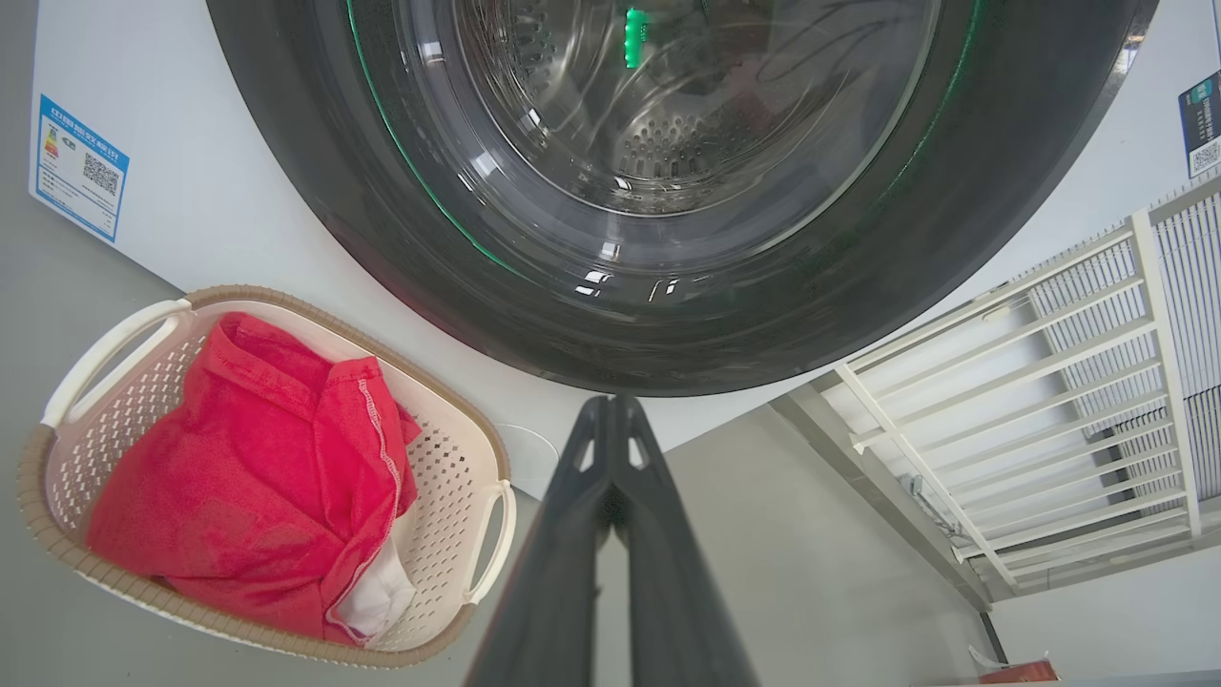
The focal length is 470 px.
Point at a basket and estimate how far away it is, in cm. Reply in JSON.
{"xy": [466, 458], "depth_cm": 45.9}
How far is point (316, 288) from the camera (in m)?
0.406
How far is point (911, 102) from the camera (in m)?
0.260
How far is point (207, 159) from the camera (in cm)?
33.6
